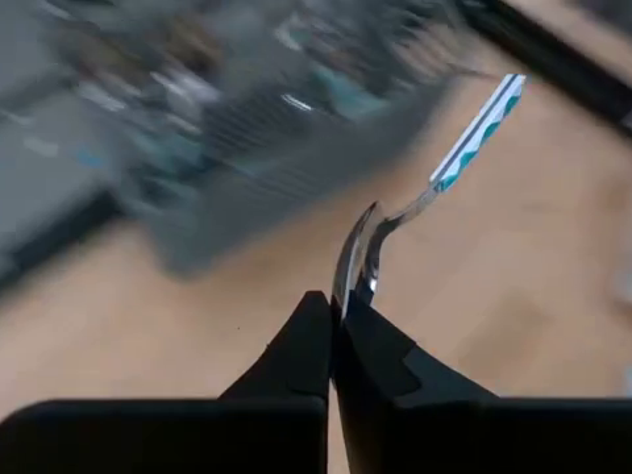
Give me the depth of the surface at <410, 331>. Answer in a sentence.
Measured from the camera, the surface at <410, 331> is 39.0 centimetres away.
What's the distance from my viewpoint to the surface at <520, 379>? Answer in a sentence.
The picture puts the surface at <520, 379> at a depth of 38.6 centimetres.
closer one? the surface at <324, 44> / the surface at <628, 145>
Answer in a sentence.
Looking at the surface at <324, 44> and the surface at <628, 145>, the camera sits closer to the surface at <324, 44>.
